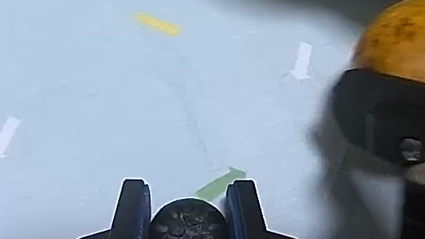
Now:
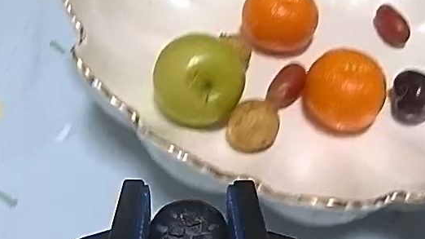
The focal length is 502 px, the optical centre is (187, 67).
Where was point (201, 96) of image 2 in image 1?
out of view
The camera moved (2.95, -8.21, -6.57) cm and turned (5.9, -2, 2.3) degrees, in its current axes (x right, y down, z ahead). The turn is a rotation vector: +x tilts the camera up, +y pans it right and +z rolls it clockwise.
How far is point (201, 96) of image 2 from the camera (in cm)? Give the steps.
Match in image 1: out of view, so can't triangulate
Estimated depth ≈ 25.1 cm
